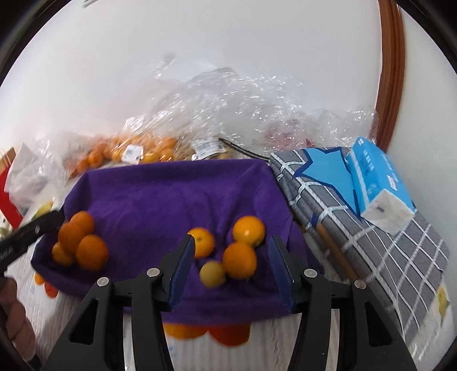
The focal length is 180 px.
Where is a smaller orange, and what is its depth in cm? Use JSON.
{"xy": [205, 242], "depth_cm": 16.2}
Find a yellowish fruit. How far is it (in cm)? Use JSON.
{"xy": [211, 272], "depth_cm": 14.7}
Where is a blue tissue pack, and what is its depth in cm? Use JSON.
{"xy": [383, 195], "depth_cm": 15.3}
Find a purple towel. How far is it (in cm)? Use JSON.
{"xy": [143, 207], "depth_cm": 23.1}
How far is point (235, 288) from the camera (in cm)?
14.8
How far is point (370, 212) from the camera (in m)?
0.174
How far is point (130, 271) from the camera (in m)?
0.157
